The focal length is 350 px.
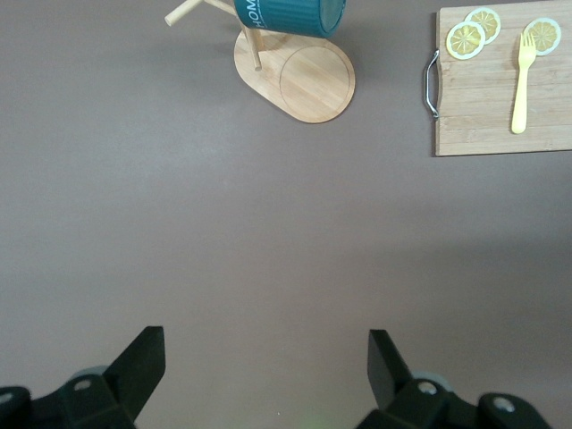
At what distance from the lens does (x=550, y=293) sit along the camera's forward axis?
63.5cm

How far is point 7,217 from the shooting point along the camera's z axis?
2.118 feet

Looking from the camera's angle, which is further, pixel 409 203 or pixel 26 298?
pixel 26 298

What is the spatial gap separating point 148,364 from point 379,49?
0.606 m

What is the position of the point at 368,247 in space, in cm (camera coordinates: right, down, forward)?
(14.6, 5.3, 63.4)

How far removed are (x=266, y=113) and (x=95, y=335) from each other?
1.769 ft

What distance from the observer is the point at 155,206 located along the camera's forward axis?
63.6cm

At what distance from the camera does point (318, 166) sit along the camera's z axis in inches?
24.31

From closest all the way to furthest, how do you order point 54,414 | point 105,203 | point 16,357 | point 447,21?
point 54,414 < point 447,21 < point 105,203 < point 16,357

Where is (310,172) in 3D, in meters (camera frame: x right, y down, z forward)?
(0.039, -0.082, 0.619)

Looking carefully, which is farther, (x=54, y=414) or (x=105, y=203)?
(x=105, y=203)

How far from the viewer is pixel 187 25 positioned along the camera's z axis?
23.32 inches

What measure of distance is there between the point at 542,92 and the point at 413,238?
32.1 cm

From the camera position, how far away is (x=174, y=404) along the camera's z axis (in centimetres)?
68.8

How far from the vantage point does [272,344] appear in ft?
2.180

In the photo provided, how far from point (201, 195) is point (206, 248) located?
0.327ft

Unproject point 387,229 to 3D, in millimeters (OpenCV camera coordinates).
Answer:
(179, 20, 629)

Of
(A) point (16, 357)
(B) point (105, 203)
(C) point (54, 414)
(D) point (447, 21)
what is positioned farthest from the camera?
(A) point (16, 357)

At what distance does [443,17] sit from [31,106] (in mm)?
729

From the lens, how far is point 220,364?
0.674 m

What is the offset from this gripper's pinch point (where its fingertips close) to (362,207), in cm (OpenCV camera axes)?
(14.3, -8.1, 46.0)

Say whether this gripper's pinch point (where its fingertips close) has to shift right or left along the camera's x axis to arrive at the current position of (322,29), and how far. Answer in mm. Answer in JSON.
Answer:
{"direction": "right", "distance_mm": 44}

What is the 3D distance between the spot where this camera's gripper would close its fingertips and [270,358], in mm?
547

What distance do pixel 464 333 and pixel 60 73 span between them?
0.878 metres

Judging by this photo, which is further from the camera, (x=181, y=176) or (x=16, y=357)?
(x=16, y=357)

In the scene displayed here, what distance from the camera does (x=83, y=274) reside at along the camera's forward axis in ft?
2.155

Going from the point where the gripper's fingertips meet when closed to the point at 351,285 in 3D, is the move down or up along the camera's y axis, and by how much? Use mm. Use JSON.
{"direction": "down", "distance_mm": 63}
